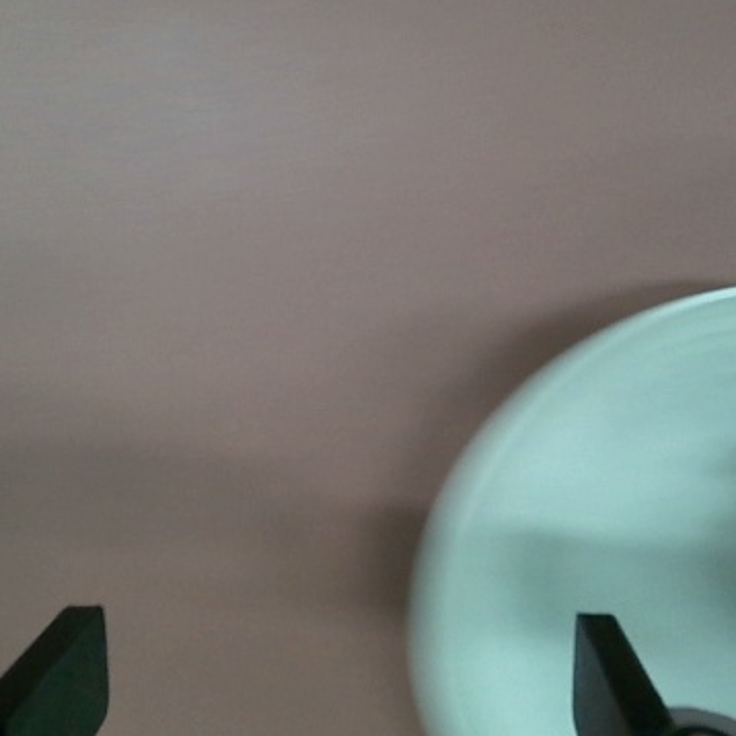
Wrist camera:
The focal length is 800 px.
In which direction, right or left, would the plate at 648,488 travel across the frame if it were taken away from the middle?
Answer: Right
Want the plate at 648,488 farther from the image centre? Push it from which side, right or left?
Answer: Left
